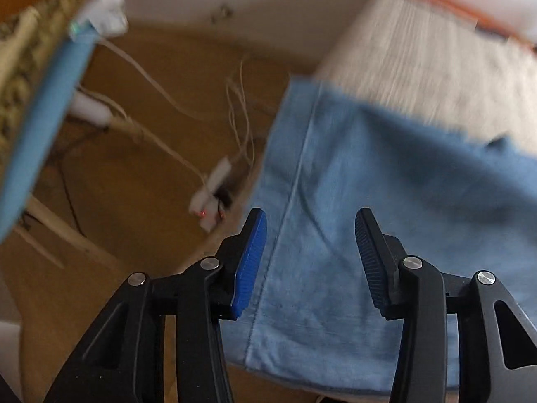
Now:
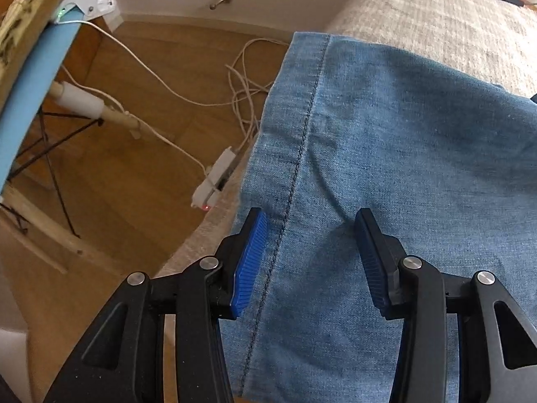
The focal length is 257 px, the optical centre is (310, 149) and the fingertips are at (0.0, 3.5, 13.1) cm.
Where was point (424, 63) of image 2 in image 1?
[391, 119]
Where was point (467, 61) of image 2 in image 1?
[438, 103]
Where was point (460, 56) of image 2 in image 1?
[432, 98]
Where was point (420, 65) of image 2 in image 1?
[387, 121]
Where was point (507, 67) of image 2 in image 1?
[475, 109]
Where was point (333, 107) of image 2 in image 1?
[318, 152]
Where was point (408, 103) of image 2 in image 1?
[376, 150]
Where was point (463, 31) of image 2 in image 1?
[440, 74]
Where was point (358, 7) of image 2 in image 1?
[347, 50]
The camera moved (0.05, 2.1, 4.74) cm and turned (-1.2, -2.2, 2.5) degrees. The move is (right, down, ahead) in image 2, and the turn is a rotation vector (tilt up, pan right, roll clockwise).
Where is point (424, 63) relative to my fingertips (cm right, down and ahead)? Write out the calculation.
In image 1: (391, 119)
Lens distortion: too large to triangulate
Depth by eye ≈ 14.8 cm
Right of the camera ≈ 7.5 cm
Down from the camera ≈ -5.6 cm
Offset = (right, down, depth) − fingertips = (7.5, -5.6, 14.8) − (0.0, 3.5, 13.1) = (7.5, -9.1, 1.7) cm
Between the fingers? no
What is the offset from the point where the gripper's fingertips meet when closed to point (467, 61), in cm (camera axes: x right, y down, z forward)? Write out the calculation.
In image 1: (438, 103)
Lens distortion: too large to triangulate
Depth by eye ≈ 18.2 cm
Right of the camera ≈ 13.6 cm
Down from the camera ≈ -7.6 cm
Offset = (right, down, depth) − fingertips = (13.6, -7.6, 18.2) − (0.0, 3.5, 13.1) = (13.6, -11.1, 5.1) cm
Between the fingers? no
